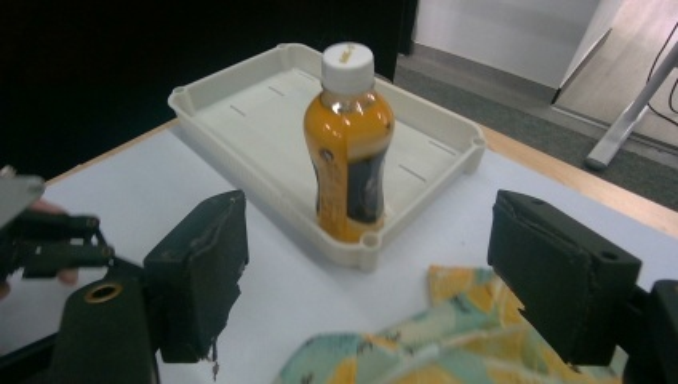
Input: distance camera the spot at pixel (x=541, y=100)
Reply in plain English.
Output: Its depth is about 154.6 cm.
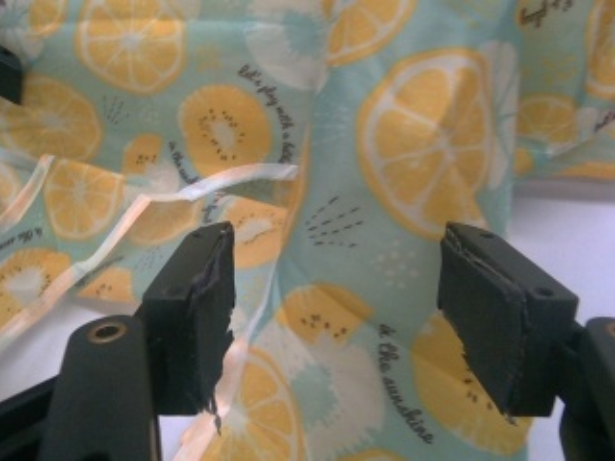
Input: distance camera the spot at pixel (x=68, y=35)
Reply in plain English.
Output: Its depth is about 18.7 cm.
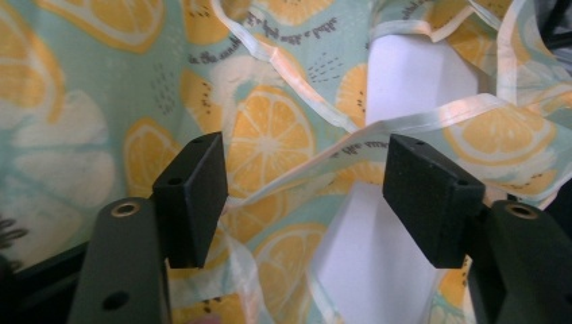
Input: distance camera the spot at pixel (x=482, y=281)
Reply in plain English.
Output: Its depth is about 6.3 cm.
